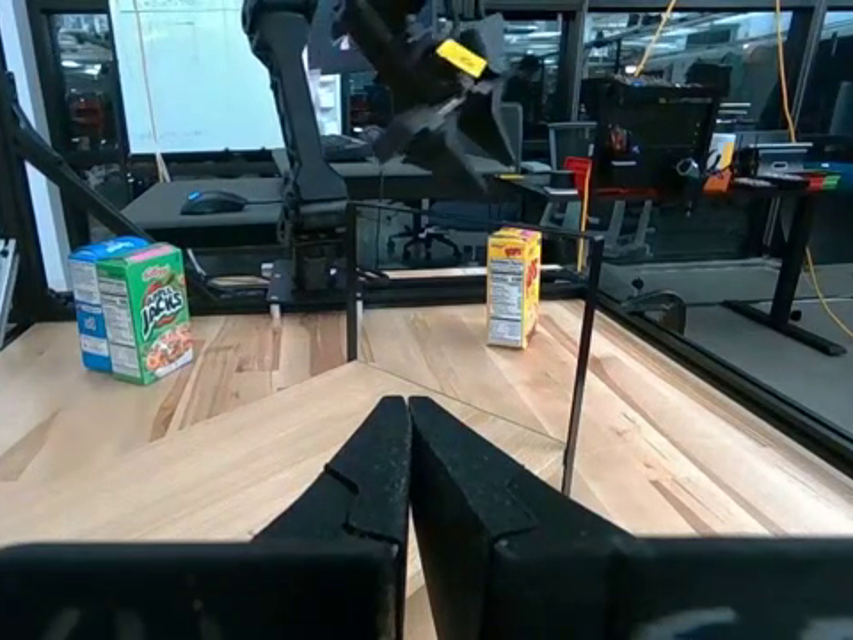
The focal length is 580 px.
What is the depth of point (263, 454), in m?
0.37
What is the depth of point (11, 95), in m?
0.65
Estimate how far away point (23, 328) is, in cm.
71.9
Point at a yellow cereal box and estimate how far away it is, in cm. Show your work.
Position in the image: (514, 283)
Edge pixels: (514, 228), (514, 347)
Span in the image = 347 − 228 = 119 px
Real span ≈ 13.0 cm
Distance from the camera = focal length × real span / span in the image = 580 × 13.0 / 119 = 63.4 cm
